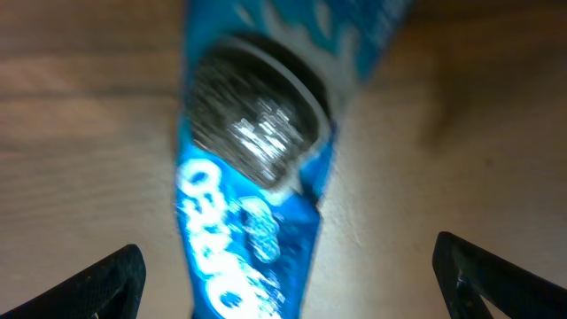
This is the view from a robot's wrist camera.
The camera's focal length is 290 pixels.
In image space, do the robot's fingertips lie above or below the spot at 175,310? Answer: Above.
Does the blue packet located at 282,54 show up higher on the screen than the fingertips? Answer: Yes.
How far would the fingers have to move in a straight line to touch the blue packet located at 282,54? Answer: 6.5 centimetres.
